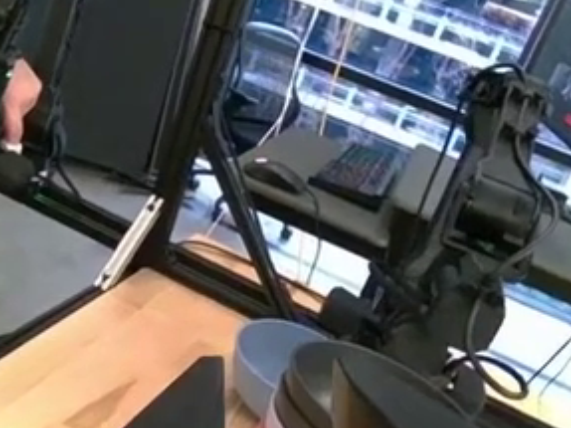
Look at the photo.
point [476, 2] observed depth:
3.58 m
straight-line distance point [476, 2] to point [343, 120]:
0.91 m
lens-to-point [269, 98] distance:
3.82 m
closer one (point [311, 275], point [436, 52]):
Point [311, 275]
